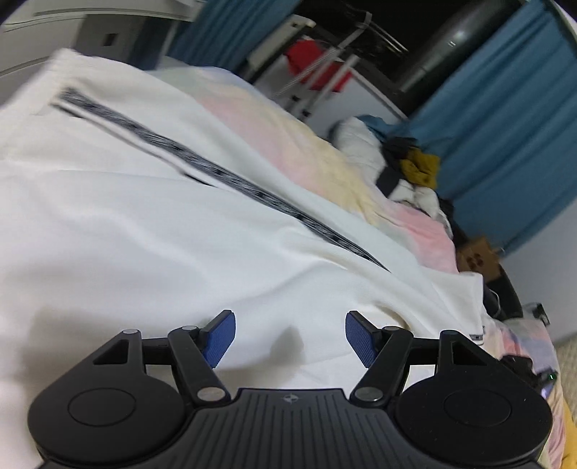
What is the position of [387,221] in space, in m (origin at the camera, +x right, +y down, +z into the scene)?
(0.236, -0.075, 0.640)

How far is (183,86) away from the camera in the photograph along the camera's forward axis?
0.41 meters

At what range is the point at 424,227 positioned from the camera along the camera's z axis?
0.71 metres

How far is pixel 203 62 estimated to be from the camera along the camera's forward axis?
140.5 cm

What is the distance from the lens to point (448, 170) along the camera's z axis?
1.53 m

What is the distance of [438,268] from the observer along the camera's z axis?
2.007 feet

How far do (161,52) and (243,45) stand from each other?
1.932 feet

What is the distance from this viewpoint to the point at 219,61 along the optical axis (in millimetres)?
1396

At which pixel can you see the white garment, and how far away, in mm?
[152,231], 179 mm

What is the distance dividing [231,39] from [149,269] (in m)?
1.80

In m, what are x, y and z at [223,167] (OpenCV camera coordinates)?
(-0.080, -0.097, 0.297)

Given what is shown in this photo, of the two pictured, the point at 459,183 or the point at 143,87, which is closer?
the point at 143,87

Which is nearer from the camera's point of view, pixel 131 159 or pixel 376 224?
pixel 131 159

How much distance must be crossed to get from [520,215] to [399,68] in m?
1.41

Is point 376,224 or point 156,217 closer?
point 156,217

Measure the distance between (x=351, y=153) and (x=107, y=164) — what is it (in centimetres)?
112.9

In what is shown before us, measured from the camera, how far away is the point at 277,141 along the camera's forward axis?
1.657ft

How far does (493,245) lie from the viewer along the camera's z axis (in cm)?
169.4
